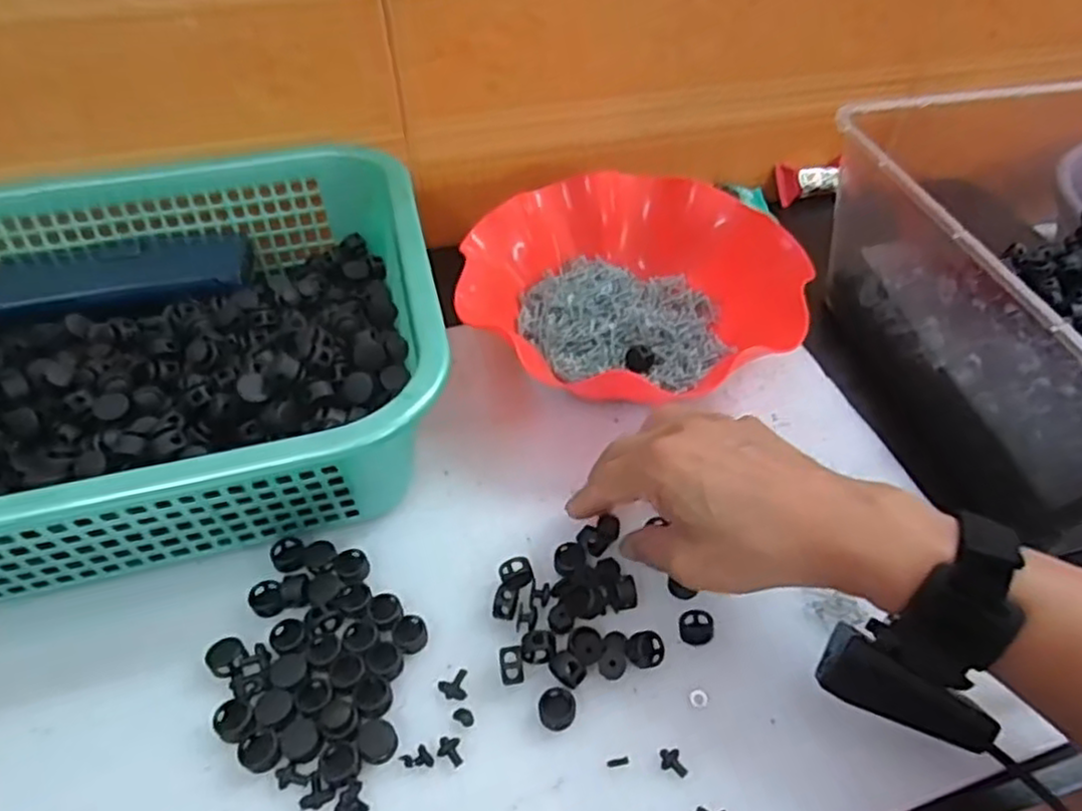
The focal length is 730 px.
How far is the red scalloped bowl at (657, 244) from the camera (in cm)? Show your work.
Edge pixels: (455, 284), (808, 312)
Physical size ~ 24.7 cm
Size in the image = sqrt((808 - 455)**2 + (312 - 284)**2) = 354 px
Depth = focal length * physical size / size in the image = 730 * 24.7 / 354 = 50.9 cm
